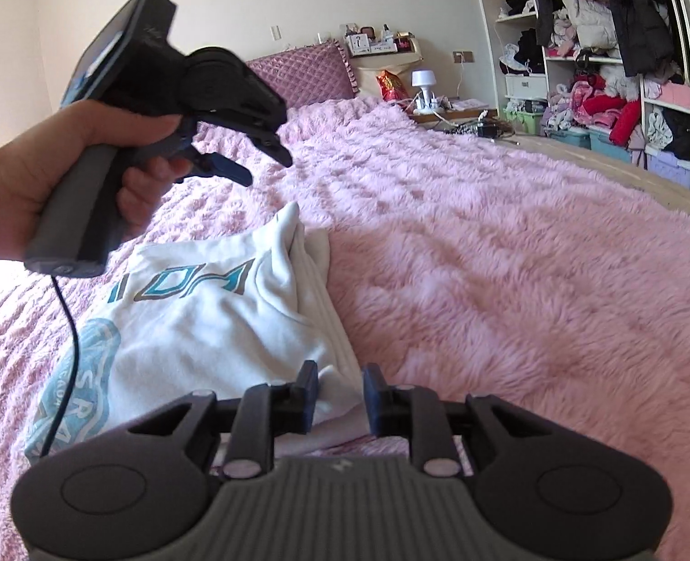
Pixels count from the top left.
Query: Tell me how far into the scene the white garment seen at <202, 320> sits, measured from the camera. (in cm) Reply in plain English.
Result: The estimated depth of the white garment seen at <202, 320> from the camera is 21.6 centimetres.
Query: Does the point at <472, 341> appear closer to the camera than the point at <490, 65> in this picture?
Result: Yes
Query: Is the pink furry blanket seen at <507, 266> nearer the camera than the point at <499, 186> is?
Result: Yes
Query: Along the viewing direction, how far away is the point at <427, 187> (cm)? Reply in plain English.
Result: In this image, the depth of the point at <427, 187> is roughly 45.4 centimetres.
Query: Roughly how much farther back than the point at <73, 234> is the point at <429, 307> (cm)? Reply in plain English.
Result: The distance from the camera to the point at <429, 307> exceeds that to the point at <73, 234> by 11.2 centimetres.
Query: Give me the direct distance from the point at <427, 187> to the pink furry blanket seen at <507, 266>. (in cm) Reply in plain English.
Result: A string stretched from the point at <427, 187> to the pink furry blanket seen at <507, 266> would measure 23.5 centimetres.
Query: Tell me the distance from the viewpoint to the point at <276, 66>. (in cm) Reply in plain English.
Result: The distance from the camera to the point at <276, 66> is 163.0 centimetres.
